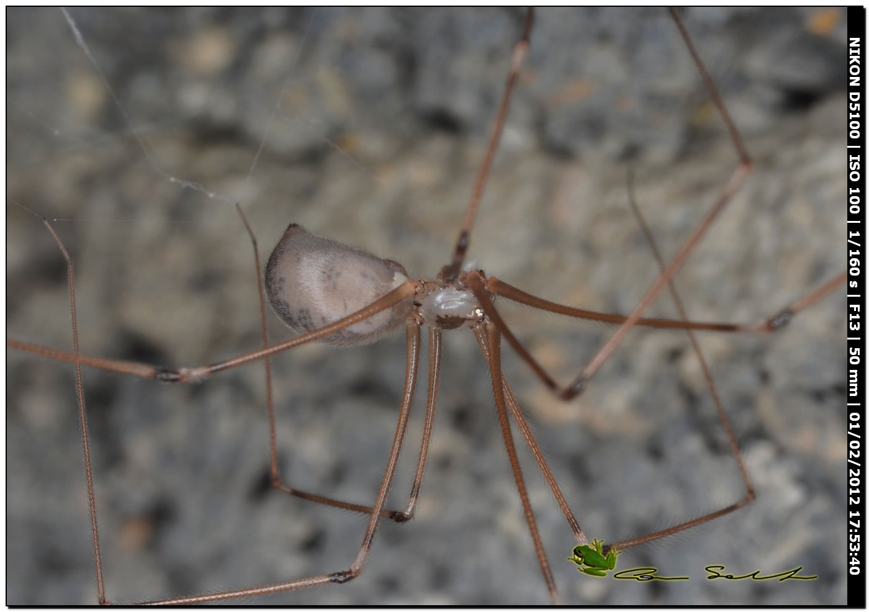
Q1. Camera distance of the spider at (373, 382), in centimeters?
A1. Approximately 4 centimeters.

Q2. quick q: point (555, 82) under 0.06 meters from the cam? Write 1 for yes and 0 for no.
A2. 1

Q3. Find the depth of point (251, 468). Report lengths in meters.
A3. Approximately 0.04 meters.

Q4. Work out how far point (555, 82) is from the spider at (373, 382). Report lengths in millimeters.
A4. Approximately 16 millimeters.

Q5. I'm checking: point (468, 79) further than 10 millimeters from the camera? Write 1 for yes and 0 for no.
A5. 1

